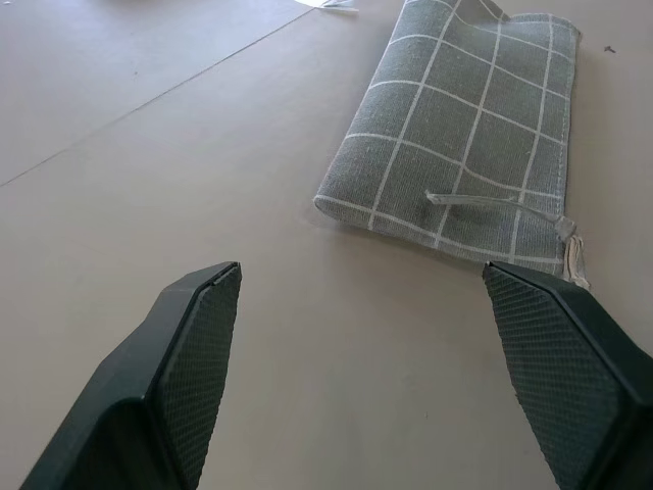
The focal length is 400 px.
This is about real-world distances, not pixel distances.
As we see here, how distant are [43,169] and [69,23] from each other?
0.164m

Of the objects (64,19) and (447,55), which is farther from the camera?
(64,19)

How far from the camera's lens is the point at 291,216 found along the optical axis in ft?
0.640

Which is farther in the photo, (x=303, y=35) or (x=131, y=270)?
(x=303, y=35)

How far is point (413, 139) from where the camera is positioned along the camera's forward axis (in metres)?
0.198

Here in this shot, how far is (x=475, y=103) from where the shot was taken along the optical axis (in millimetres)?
219

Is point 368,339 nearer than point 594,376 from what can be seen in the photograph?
No

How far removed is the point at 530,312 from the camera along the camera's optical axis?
0.273 feet

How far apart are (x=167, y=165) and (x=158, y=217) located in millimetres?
36

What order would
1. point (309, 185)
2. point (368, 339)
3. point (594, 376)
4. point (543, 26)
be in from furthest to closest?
point (543, 26) → point (309, 185) → point (368, 339) → point (594, 376)

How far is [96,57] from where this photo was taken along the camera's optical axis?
11.20 inches

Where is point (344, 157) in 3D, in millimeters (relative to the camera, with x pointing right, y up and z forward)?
(10, 46, 198)

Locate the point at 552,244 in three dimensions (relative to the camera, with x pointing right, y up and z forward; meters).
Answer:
(0.102, 0.004, 0.180)

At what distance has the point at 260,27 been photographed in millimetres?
290

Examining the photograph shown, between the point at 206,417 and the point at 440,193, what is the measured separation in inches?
5.89

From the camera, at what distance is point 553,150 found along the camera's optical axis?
21.1cm

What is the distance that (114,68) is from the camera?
0.902ft

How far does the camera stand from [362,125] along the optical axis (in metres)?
0.207

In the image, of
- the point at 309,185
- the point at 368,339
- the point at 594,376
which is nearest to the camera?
the point at 594,376

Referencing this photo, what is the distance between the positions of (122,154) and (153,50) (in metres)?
0.104

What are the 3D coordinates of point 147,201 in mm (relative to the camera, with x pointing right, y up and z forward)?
(-90, 26, 208)

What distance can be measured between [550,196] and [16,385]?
247 millimetres

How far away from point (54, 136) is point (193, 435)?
9.61 inches
